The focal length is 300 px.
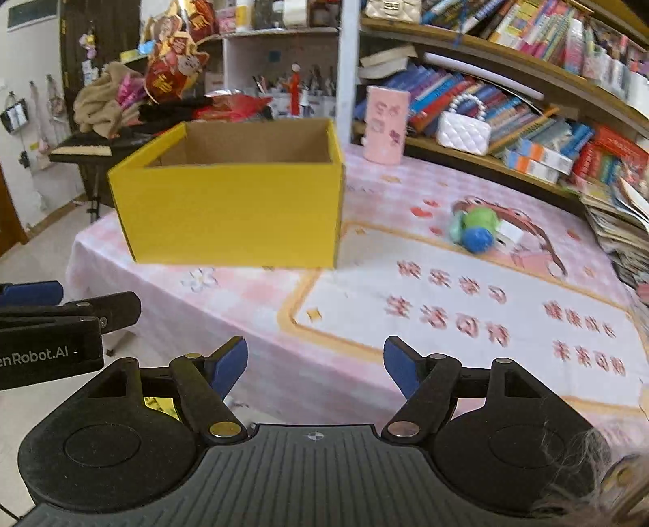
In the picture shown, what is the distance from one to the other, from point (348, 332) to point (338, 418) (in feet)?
0.269

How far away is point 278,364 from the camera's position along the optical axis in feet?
0.832

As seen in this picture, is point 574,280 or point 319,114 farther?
point 319,114

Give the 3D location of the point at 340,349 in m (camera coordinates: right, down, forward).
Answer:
(0.022, 0.066, 0.244)

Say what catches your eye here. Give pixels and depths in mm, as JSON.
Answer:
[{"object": "pink cup", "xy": [385, 124], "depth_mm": 537}, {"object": "open yellow cardboard box", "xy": [231, 211], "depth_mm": 273}, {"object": "printed mat", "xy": [467, 320], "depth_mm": 270}, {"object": "pink checked tablecloth", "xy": [252, 308], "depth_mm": 274}, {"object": "white quilted bag", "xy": [465, 130], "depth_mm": 579}]

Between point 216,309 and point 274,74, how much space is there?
0.969 m

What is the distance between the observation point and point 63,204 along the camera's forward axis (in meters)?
1.828

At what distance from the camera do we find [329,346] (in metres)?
0.246

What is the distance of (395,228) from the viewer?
395 mm

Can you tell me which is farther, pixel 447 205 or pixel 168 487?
pixel 447 205

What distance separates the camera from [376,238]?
372 millimetres

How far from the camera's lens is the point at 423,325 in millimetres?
265

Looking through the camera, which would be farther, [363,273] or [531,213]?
[531,213]

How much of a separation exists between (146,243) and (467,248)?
391 millimetres

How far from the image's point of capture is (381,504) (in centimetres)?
3.7

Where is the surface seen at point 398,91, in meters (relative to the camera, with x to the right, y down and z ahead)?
(0.163, -0.344, 0.497)

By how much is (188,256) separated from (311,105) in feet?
2.280

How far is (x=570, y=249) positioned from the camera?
1.293 feet
